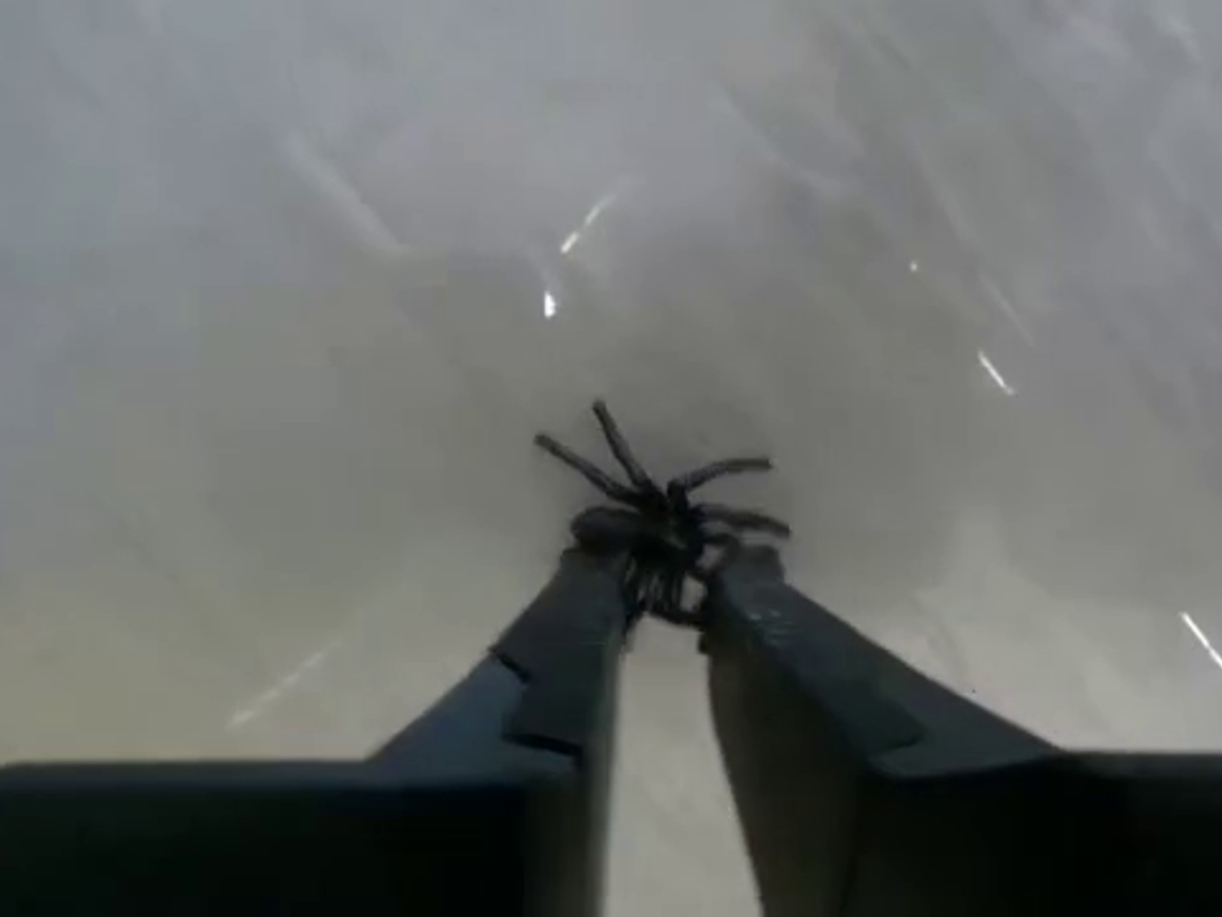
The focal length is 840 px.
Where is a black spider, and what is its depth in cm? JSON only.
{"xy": [675, 533], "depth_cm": 9.7}
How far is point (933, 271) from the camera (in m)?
0.09
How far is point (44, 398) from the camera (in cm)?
10.8
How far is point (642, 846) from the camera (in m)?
0.12
